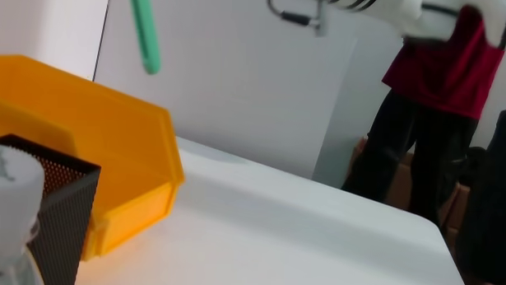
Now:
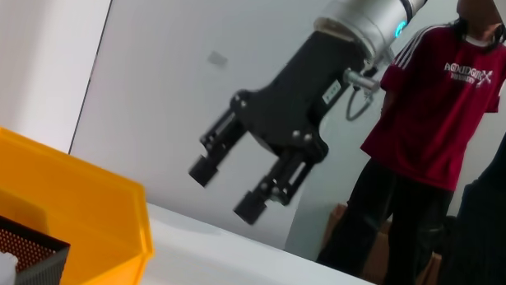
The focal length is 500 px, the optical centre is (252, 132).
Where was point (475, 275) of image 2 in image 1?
[503, 203]
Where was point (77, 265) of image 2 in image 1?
[108, 192]
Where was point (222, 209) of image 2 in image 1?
[248, 142]
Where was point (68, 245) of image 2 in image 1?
[99, 167]
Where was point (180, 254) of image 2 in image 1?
[209, 183]
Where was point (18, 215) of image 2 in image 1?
[45, 139]
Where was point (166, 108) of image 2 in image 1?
[188, 37]
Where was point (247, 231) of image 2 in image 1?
[273, 163]
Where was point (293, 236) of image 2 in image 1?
[315, 170]
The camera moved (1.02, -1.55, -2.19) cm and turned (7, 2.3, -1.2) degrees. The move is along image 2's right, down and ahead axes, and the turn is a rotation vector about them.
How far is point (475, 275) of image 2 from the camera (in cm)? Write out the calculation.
Same point in image 1: (503, 203)
Lens distortion: small
Without the rotation = (503, 203) rotated by (-7, -2.3, 1.2) degrees = (482, 270)
Disparity in x = 482 − 475 = 7 px, too small to triangulate
Depth ≈ 134.2 cm
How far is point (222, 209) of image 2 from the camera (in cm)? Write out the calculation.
Same point in image 1: (248, 142)
Lens distortion: small
Without the rotation = (248, 142) rotated by (-7, -2.3, 1.2) degrees = (227, 203)
Disparity in y = 203 − 209 = -6 px, too small to triangulate
Depth ≈ 84.6 cm
